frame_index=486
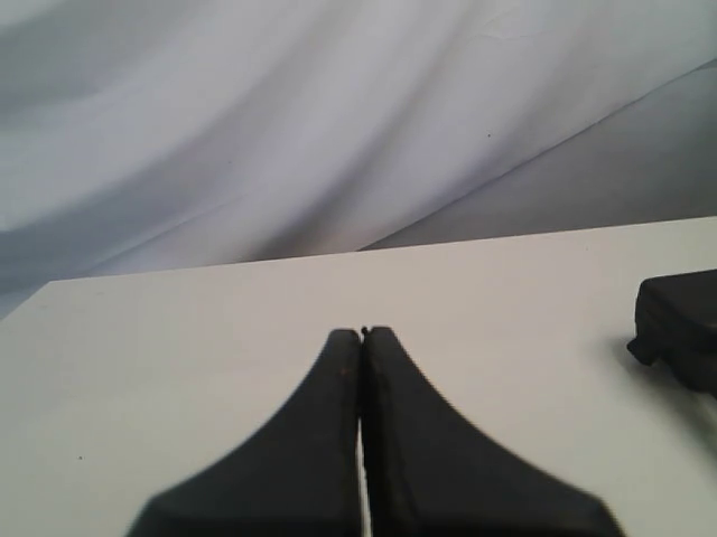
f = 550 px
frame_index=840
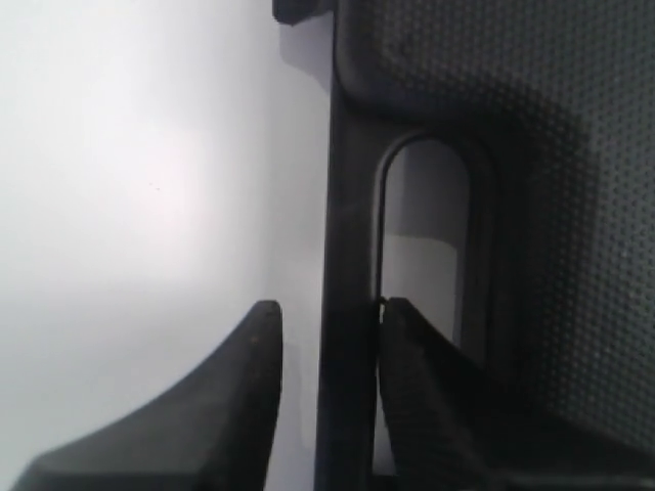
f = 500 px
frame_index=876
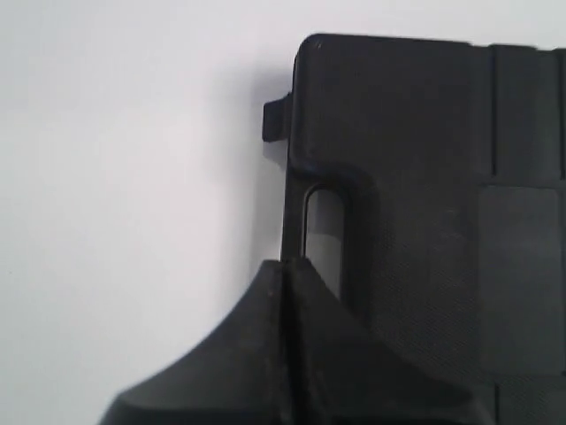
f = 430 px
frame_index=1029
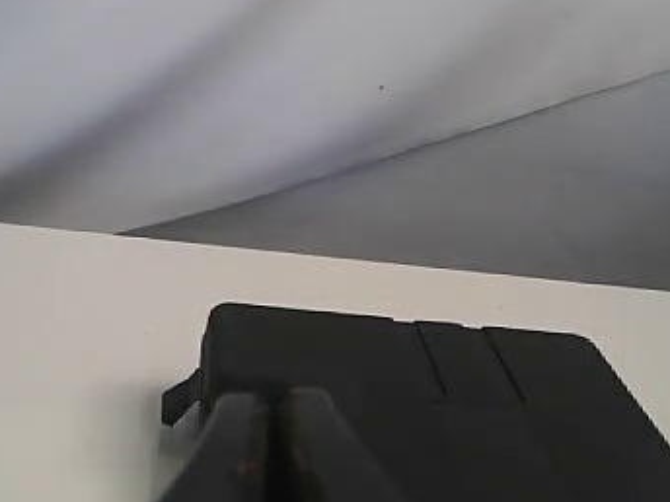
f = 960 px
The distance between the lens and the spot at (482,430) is 0.437 m.
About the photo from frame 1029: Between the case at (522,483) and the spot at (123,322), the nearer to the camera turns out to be the case at (522,483).
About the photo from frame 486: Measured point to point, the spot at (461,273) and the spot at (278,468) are 0.597 m apart.
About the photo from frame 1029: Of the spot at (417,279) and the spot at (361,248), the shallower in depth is the spot at (417,279).
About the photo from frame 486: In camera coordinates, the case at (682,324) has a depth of 0.401 m.
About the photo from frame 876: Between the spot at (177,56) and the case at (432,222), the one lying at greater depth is the spot at (177,56).
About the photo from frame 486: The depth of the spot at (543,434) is 0.396 m.
